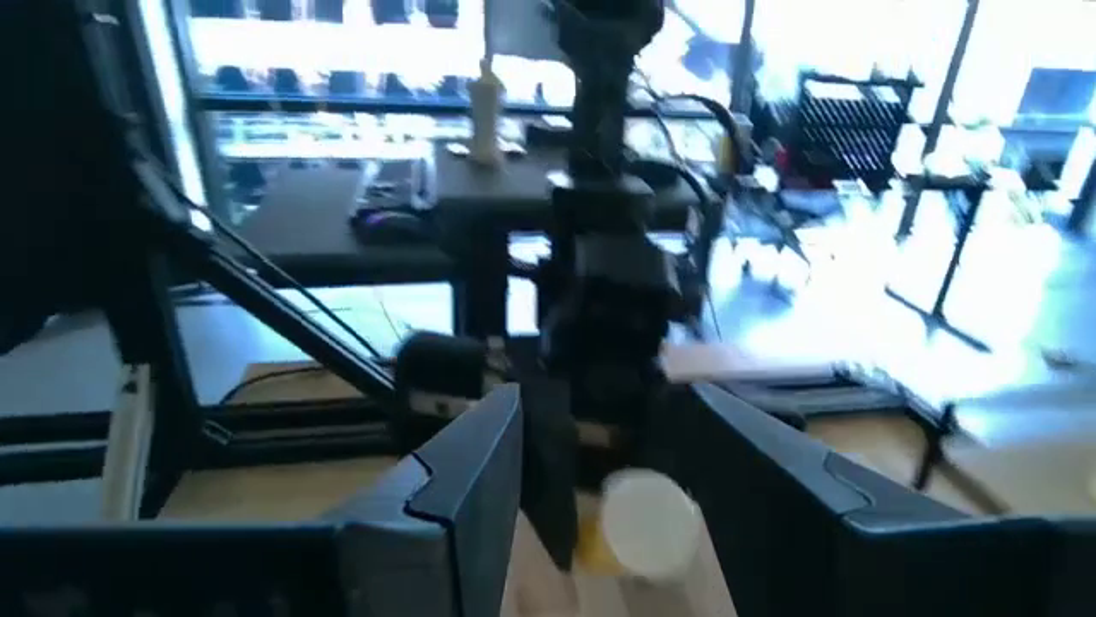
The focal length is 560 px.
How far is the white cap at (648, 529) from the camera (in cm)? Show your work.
Actual size ~ 2.7 cm
Opposite edges: (639, 575), (660, 473)
Apparent size = sqrt((660 - 639)**2 + (575 - 473)**2) = 104 px
Distance = focal length * actual size / apparent size = 560 * 2.7 / 104 = 14.5 cm
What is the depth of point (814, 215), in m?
3.413
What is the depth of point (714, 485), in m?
0.090
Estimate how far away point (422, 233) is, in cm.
85.0
